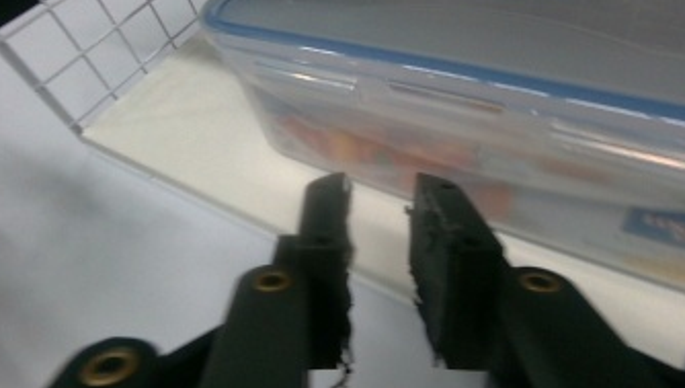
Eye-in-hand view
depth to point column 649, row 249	12.4 centimetres
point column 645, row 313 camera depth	13.4 centimetres
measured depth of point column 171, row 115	23.5 centimetres
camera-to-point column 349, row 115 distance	14.4 centimetres
